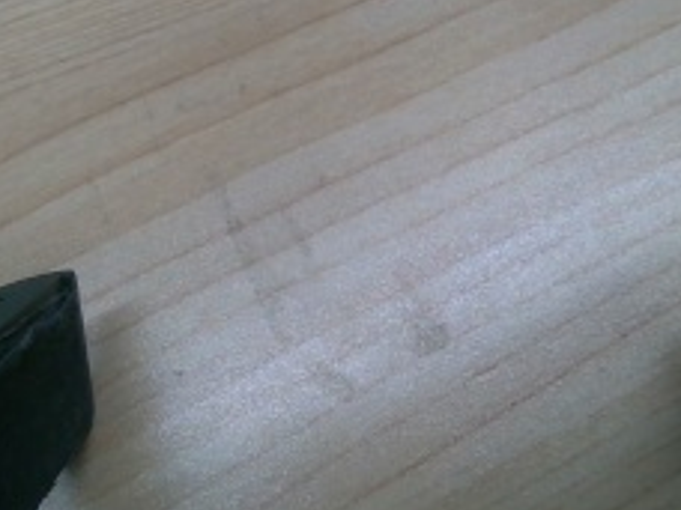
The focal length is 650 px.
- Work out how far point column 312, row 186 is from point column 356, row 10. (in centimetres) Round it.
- 4 cm
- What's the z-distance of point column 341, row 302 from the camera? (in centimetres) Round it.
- 10 cm
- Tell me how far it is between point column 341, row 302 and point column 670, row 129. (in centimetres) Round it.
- 7 cm
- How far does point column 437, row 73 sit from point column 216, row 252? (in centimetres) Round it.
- 5 cm
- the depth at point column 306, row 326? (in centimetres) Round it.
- 10 cm
